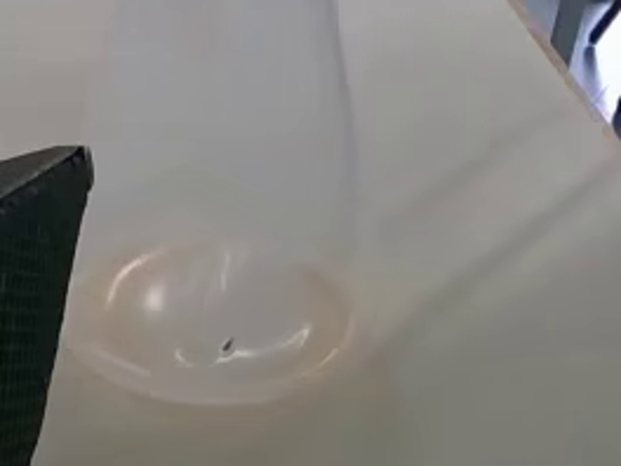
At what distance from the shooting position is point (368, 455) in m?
0.212

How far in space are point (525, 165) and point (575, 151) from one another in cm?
2.7

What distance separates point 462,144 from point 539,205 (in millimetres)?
44

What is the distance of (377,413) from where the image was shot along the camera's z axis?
0.223 meters

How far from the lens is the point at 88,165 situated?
10.4 cm

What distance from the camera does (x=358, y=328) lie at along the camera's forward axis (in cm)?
24.8

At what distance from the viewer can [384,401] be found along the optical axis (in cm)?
22.7

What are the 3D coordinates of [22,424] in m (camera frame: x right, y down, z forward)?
(-0.025, 0.016, 0.084)

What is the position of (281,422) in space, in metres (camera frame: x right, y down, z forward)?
(-0.007, 0.043, 0.218)

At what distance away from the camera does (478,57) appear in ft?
1.350

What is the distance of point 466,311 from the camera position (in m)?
0.259

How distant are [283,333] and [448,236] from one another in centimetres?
7.3

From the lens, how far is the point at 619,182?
1.076ft
